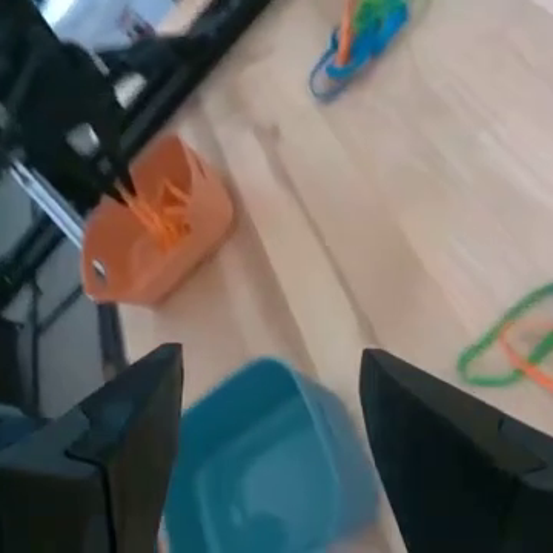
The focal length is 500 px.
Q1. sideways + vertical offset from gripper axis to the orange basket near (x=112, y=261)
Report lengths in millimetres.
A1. Shift 128 mm to the left and 103 mm down.

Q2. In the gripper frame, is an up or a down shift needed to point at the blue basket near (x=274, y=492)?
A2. In the end effector's frame, pointing straight at the blue basket near (x=274, y=492) requires the gripper to move down.

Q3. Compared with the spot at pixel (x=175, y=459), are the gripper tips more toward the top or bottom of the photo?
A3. The gripper tips are nearer the top of the photo than the spot at pixel (x=175, y=459).

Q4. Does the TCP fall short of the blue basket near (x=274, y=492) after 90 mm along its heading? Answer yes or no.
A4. Yes.

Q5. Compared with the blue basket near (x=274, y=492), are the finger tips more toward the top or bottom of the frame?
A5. The finger tips are nearer the top of the frame than the blue basket near (x=274, y=492).

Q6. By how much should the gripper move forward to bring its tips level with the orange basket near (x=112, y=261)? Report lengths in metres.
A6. Close to 0.377 m.

